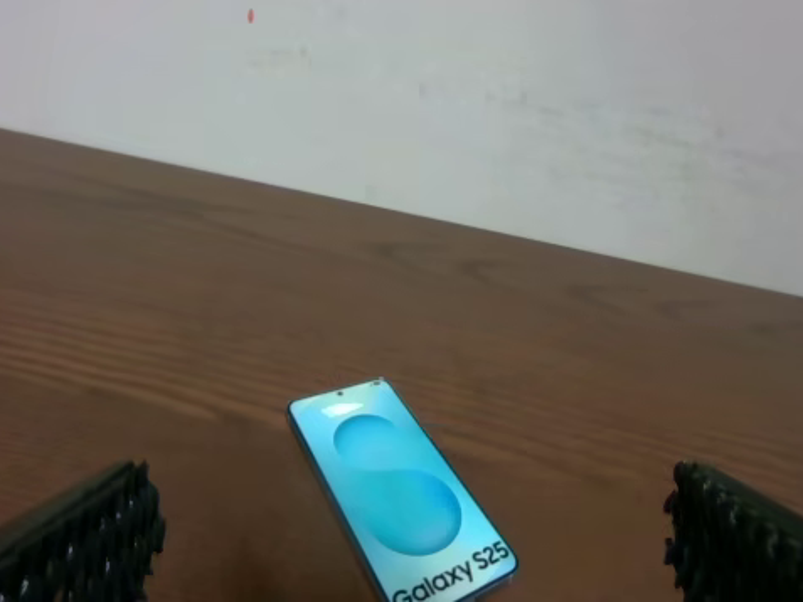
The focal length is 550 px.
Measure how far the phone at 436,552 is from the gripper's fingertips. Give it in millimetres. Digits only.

186

